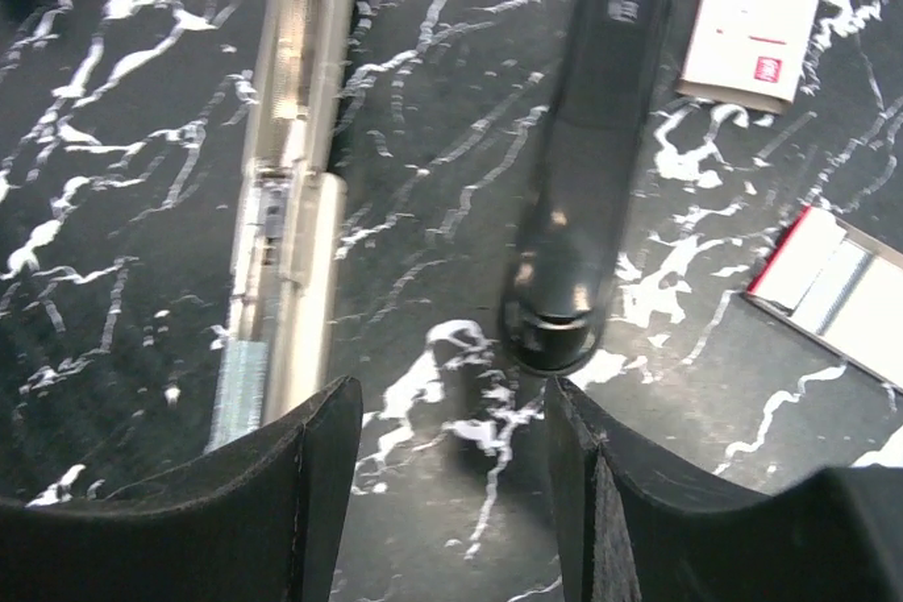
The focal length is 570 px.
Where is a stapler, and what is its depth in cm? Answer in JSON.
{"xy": [558, 283], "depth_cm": 15.1}
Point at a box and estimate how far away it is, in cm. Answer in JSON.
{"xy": [748, 45], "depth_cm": 20.8}
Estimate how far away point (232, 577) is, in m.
0.069
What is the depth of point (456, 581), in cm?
21.8
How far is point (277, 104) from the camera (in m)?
0.217
